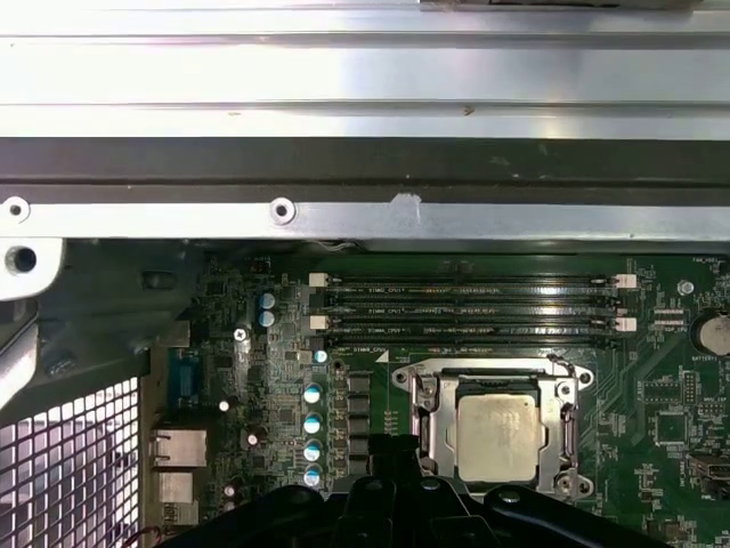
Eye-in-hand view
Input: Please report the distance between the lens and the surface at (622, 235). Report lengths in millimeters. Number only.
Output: 83
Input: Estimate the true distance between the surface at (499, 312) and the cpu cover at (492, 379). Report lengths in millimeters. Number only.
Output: 34
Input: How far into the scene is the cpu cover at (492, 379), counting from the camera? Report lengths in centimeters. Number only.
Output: 22.8
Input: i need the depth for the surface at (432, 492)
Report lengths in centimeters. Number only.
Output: 10.9
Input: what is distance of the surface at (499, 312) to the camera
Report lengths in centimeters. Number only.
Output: 23.0
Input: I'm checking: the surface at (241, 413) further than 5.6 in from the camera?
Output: Yep
